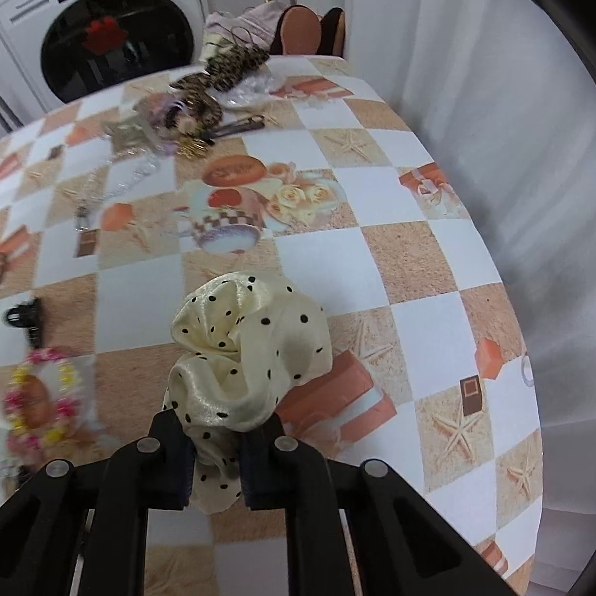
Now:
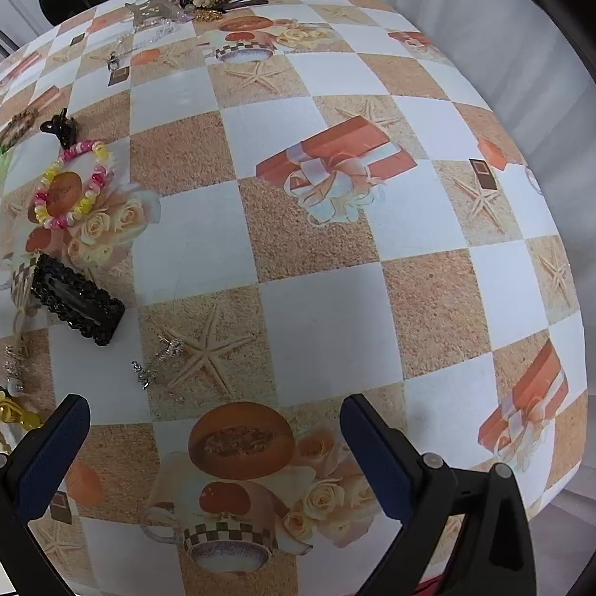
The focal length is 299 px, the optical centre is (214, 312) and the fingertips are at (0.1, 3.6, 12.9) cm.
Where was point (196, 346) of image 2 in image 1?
[160, 577]
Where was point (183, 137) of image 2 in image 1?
[148, 377]
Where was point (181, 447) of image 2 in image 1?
out of view
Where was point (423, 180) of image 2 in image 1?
[398, 431]
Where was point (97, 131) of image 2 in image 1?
[63, 332]
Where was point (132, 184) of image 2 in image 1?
[99, 423]
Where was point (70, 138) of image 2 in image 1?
[37, 331]
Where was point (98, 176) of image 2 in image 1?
[64, 407]
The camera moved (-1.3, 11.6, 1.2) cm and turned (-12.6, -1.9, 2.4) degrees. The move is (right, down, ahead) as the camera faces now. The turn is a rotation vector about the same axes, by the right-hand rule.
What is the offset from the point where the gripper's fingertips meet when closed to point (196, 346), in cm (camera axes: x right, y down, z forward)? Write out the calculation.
In image 1: (160, 577)
Lens distortion: too large to triangulate
Depth by eye ≈ 15.0 cm
Right of the camera = (x − centre x) × depth / focal length = (196 − 214) × 15.0 / 299 = -0.9 cm
Down from the camera = (y − centre y) × depth / focal length = (346 − 312) × 15.0 / 299 = 1.7 cm
From the fingertips = (right, down, depth) − fingertips = (-0.9, 1.7, 15.0) − (0.1, 3.6, 12.9) = (-1.0, -1.9, 2.1) cm
Would closing now pinch that exact spot? no
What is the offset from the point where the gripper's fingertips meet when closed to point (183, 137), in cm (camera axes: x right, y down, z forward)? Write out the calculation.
In image 1: (148, 377)
Lens distortion: too large to triangulate
Depth by eye ≈ 17.2 cm
Right of the camera ≈ -2.0 cm
Down from the camera ≈ -11.5 cm
From the fingertips = (right, down, depth) − fingertips = (-2.0, -11.5, 17.2) − (0.1, 3.6, 12.9) = (-2.1, -15.1, 4.3) cm
Would closing now pinch that exact spot? no
